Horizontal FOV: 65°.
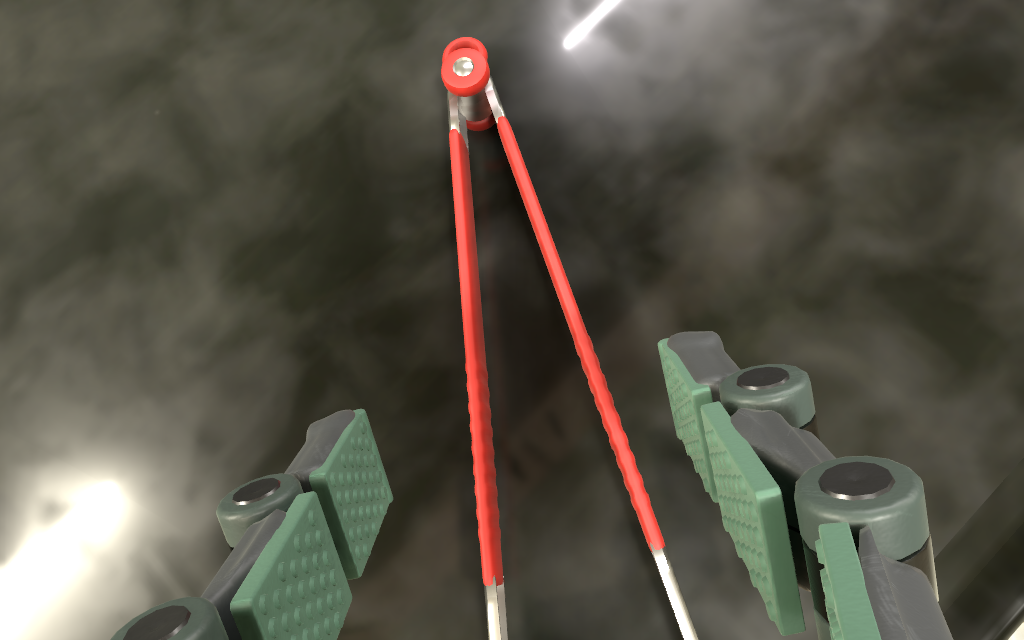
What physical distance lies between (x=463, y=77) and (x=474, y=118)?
2.2 centimetres

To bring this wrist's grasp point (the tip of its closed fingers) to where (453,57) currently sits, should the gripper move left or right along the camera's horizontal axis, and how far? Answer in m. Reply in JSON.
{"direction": "left", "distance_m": 0.021}

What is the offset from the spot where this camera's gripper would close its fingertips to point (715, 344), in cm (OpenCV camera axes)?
(4.1, -2.4, 0.2)

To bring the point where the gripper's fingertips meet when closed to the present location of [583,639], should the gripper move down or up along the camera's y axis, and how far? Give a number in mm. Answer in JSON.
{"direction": "down", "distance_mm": 67}

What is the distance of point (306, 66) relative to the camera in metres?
0.308

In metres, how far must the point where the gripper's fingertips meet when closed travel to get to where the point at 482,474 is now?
0.067

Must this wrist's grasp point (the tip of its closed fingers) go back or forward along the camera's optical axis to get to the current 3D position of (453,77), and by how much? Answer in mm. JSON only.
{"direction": "forward", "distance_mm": 94}

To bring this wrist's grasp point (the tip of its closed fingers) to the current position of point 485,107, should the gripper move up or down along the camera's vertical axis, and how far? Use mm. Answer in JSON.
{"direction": "up", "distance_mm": 103}

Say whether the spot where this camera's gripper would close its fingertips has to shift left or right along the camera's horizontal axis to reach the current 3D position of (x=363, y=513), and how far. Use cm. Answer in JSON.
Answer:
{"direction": "left", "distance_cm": 3.3}

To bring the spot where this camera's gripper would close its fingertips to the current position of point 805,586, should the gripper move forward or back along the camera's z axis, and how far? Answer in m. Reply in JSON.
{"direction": "back", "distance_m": 0.045}

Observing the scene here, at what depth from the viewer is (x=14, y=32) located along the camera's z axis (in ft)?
1.091

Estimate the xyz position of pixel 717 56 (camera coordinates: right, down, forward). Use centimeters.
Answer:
(7.3, -9.4, 28.4)

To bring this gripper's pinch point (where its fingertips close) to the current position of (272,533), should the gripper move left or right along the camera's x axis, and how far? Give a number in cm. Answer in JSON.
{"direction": "left", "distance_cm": 4.2}

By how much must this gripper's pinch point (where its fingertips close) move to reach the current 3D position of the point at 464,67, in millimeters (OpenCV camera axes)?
(-17, -112, 95)

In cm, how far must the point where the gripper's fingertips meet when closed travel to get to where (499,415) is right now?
9.3

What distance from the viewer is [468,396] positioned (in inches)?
10.40

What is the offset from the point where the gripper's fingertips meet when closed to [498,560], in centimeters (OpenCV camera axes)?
(-0.6, 4.1, 6.5)

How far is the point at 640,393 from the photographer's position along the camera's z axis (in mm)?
256
